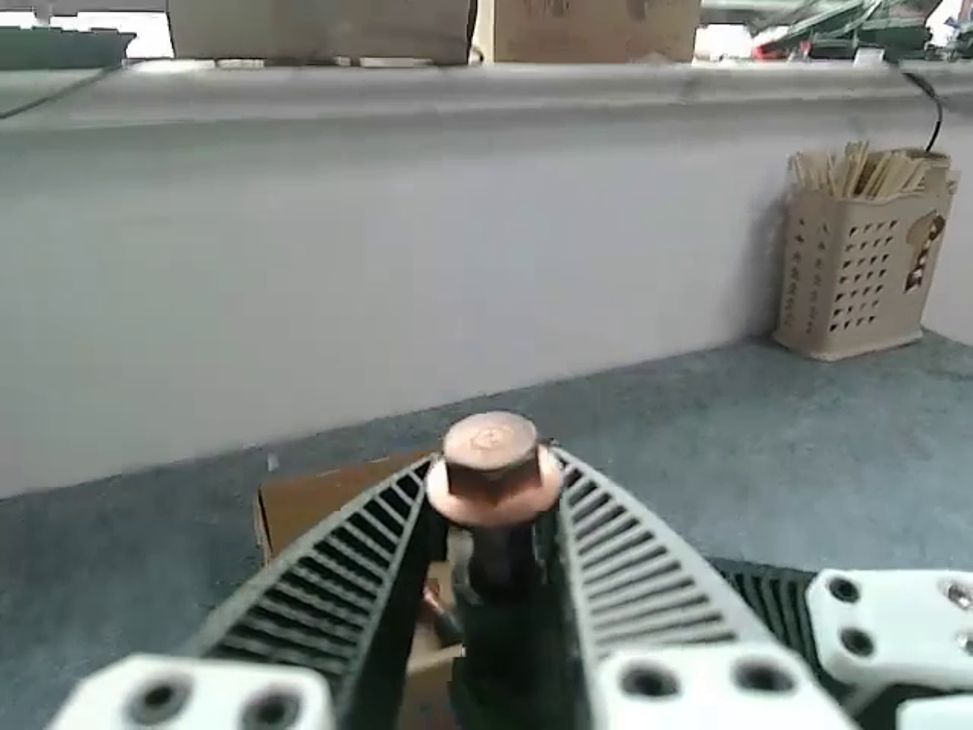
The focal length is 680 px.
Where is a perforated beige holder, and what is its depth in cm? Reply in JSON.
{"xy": [859, 257], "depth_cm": 63.1}
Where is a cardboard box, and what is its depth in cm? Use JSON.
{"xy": [525, 31], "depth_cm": 51.4}
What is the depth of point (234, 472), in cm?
49.4
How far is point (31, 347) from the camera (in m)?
0.43
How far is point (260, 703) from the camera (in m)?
0.07
